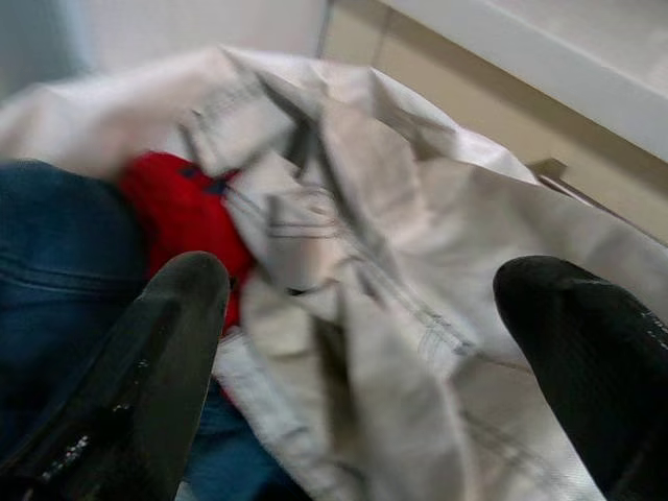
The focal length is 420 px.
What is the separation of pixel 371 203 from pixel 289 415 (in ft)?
0.393

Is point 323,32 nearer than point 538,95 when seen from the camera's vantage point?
No

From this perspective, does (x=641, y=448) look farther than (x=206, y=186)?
No

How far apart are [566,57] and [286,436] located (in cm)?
30.4

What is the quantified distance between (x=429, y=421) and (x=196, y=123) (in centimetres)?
22.3

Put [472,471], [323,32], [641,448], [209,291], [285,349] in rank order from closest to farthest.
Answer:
[641,448], [209,291], [472,471], [285,349], [323,32]

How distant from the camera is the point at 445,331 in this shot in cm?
20.0

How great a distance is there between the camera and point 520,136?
1.142 ft

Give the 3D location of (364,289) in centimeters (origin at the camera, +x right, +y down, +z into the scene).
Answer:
(1.6, 2.2, 21.1)

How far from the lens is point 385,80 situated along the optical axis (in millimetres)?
294

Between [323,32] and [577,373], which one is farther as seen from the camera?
[323,32]

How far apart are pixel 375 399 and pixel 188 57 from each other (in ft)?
0.769

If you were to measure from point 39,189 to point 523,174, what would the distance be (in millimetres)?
281

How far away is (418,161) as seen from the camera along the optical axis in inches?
10.90

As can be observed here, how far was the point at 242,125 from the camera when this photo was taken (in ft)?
0.913

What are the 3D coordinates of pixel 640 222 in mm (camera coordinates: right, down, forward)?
(240, -18, 328)

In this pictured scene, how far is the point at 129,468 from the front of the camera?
0.189ft

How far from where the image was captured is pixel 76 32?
230mm

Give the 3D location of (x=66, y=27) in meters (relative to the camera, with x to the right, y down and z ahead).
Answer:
(-0.143, -0.116, 0.225)

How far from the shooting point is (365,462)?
167 millimetres

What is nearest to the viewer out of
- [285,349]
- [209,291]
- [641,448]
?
[641,448]

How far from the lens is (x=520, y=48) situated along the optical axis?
30.6 cm

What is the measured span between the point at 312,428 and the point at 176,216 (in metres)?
0.142
